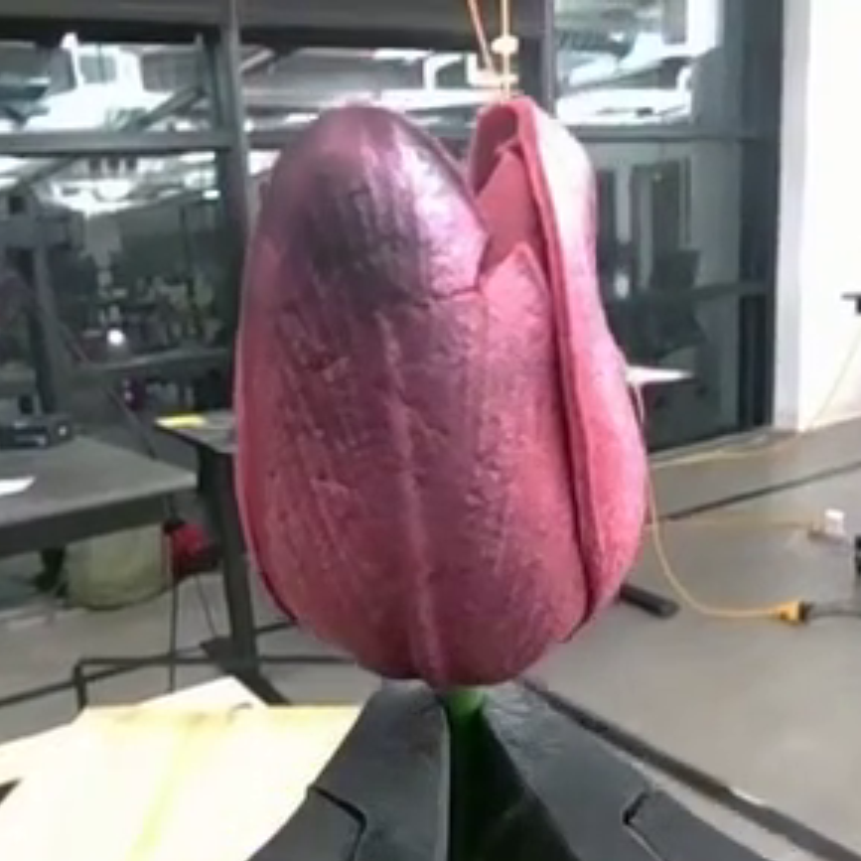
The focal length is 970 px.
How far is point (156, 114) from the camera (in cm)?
390.0
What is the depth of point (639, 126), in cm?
509.8
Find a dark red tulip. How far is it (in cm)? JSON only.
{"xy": [439, 436], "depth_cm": 8.5}
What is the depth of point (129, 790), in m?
0.513
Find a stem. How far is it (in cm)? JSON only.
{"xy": [460, 701], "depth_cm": 9.5}
